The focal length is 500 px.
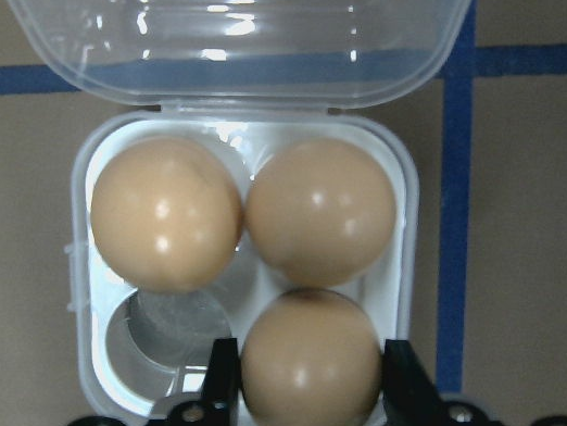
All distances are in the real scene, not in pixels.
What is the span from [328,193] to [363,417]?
0.205 ft

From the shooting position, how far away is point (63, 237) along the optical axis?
185 mm

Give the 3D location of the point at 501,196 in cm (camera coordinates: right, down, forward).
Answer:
(7.7, -0.6, 18.2)

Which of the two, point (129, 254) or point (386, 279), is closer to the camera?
point (129, 254)

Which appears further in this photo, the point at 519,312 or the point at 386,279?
the point at 519,312

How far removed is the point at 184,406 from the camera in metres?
0.113

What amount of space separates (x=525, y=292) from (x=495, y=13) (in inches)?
3.92

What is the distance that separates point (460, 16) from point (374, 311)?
0.103 m

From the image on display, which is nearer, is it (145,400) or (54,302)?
(145,400)

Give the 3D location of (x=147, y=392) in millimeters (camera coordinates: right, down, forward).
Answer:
(-46, 61, 169)

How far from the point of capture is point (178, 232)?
0.125 metres

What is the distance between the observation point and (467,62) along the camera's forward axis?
17.4 centimetres

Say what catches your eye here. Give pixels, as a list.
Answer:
- small clear egg tray (78, 271)

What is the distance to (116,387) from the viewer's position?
0.541 ft

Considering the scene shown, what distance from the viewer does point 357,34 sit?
0.560 ft

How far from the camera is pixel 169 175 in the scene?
12.7 centimetres

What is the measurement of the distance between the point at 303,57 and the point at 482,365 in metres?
0.132

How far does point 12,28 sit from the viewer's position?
0.564ft
